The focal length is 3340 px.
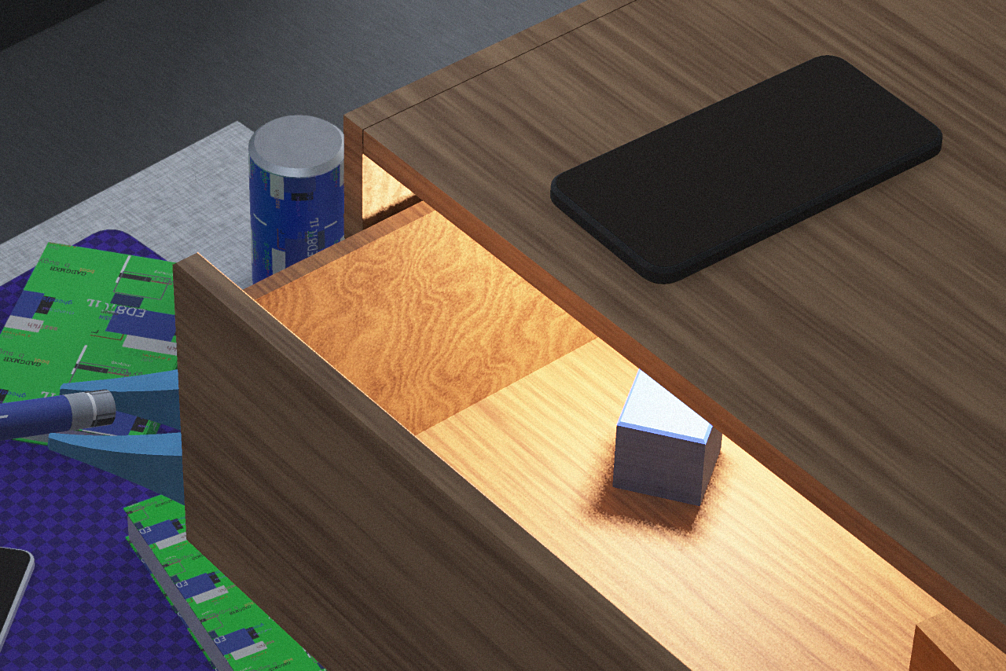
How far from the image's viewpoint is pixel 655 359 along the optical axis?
1.221 m

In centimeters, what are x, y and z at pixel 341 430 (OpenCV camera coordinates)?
(-5.9, 3.5, 122.3)

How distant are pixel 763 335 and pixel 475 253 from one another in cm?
18.9

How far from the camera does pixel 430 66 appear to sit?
3558 millimetres

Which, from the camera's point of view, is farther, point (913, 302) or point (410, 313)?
point (410, 313)

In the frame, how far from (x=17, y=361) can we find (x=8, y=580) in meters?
0.192

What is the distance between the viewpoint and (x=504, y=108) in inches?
52.42

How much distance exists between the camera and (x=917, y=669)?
128.1 centimetres

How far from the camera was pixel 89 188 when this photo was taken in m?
3.384

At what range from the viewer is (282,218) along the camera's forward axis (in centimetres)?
220.7

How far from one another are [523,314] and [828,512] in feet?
0.929

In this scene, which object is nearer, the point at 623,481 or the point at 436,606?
the point at 436,606

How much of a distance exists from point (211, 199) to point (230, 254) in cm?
6.4

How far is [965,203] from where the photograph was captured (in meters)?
1.292

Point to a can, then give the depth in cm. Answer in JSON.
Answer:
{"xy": [294, 192], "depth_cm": 219.1}

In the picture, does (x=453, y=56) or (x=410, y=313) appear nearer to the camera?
(x=410, y=313)

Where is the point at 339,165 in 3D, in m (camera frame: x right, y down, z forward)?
(-0.108, -0.112, 2.196)

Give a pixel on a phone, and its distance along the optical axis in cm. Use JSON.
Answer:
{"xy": [744, 168], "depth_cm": 129.2}

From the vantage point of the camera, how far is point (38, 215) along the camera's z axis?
3.349 m
